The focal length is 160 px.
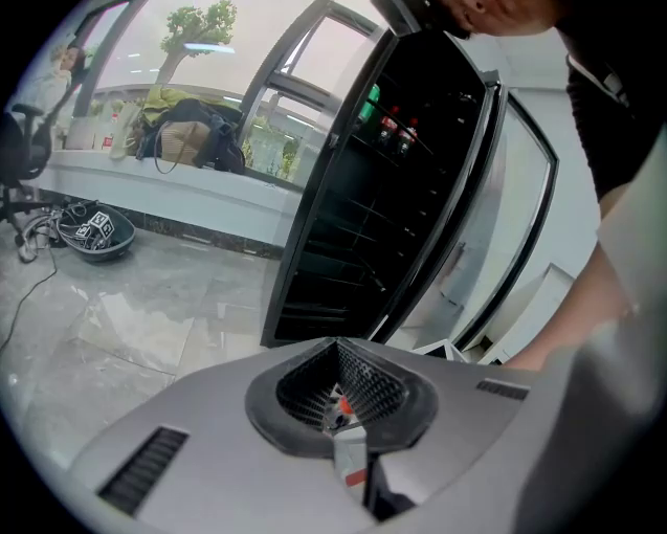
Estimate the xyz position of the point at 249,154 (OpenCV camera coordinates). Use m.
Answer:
(-0.511, -0.684, 0.773)

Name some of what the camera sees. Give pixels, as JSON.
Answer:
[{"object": "fridge", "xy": [402, 176]}]

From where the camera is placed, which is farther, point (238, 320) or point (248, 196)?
point (248, 196)

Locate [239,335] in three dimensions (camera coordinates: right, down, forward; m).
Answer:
(-0.286, 0.210, 0.419)

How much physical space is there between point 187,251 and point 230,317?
0.460m

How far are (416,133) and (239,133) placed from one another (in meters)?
0.883

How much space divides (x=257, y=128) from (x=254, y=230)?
0.649 m

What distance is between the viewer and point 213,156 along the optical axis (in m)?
0.559

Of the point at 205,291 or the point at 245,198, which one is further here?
the point at 245,198

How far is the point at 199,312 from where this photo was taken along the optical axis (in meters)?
0.410

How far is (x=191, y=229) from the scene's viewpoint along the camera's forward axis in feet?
2.084

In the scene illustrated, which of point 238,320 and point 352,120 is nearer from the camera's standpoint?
point 352,120

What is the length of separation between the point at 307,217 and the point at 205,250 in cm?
70.9

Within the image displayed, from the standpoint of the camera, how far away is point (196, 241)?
2.195 ft

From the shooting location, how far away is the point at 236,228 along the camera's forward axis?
71.4 cm

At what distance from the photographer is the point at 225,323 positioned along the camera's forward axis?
0.431 m

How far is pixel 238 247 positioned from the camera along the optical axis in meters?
0.758

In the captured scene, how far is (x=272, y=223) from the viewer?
763mm
